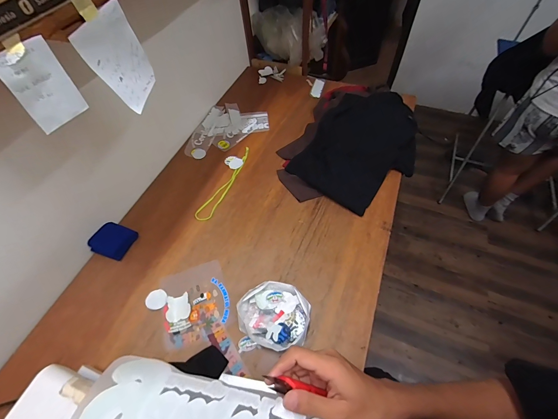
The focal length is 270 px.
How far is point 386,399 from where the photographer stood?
0.291 metres

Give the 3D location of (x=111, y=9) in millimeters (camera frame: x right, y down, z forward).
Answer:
(-273, -325, 437)

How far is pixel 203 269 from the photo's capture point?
2.794ft

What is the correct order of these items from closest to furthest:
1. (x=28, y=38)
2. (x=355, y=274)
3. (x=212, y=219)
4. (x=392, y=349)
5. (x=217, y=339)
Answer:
(x=28, y=38) → (x=217, y=339) → (x=355, y=274) → (x=212, y=219) → (x=392, y=349)

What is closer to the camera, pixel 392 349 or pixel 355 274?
pixel 355 274

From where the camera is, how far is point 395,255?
1.687m

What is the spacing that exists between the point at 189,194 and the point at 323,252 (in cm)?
54.3

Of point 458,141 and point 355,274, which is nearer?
point 355,274

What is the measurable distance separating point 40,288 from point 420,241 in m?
1.896

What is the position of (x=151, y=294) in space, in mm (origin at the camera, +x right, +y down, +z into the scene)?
(-384, 256, 808)

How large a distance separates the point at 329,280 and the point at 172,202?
632 mm

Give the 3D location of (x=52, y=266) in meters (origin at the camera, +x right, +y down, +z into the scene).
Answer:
(-0.679, 0.171, 0.804)

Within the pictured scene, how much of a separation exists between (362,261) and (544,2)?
77.59 inches

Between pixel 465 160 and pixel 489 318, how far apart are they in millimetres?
993

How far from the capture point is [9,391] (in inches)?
26.83

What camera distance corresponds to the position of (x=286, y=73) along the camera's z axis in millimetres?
1414

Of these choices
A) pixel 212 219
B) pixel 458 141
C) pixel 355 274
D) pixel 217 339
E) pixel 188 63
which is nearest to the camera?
pixel 217 339

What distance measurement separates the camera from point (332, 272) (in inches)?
32.56

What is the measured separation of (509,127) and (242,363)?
1.515 metres

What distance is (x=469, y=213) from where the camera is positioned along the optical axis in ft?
5.981

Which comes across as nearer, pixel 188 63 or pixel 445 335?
pixel 188 63

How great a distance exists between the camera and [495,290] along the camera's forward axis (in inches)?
61.15

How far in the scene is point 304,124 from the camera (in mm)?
1184
